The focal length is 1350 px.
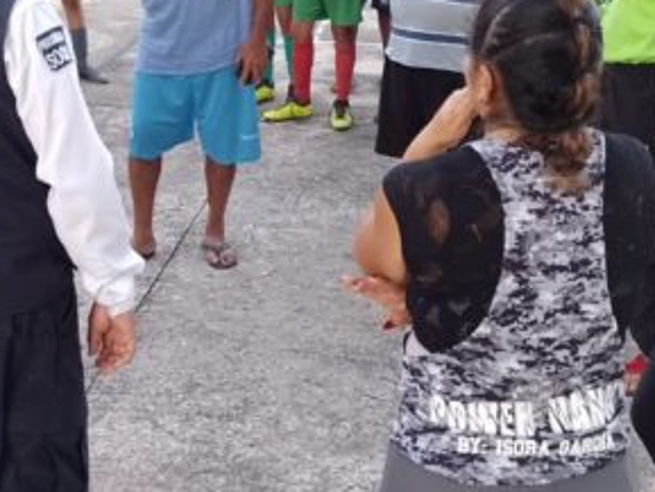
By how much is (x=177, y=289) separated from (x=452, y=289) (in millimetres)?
3115

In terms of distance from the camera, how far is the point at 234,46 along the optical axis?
16.5 ft

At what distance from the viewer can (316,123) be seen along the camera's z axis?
7391mm

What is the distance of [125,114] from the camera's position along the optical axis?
7.38 metres

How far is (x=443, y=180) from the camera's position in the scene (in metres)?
1.98

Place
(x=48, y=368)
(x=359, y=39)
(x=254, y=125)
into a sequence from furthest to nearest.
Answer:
(x=359, y=39) > (x=254, y=125) > (x=48, y=368)

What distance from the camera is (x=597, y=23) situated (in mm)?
2105

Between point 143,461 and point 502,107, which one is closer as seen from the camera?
point 502,107

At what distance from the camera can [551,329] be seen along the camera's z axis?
207cm

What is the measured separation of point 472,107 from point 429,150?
0.57ft

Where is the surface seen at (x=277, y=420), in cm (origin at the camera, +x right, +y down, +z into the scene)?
(-15, 52, 406)

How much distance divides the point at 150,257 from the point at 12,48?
3.06 m

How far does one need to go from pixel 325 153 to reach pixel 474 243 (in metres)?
4.88

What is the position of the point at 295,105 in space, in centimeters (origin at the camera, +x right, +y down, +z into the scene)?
(-18, -77, 741)

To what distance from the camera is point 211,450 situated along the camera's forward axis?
12.7 ft

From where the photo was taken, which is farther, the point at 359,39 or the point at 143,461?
the point at 359,39

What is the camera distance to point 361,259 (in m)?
2.11

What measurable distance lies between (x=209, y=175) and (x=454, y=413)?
3.26 m

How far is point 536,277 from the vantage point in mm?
2033

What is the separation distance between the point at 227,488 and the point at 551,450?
171cm

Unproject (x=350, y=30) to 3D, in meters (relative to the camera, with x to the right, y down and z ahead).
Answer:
(0.12, -1.17, 7.34)

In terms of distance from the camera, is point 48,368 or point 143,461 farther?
point 143,461

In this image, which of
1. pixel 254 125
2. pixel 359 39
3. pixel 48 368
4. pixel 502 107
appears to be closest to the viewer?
pixel 502 107
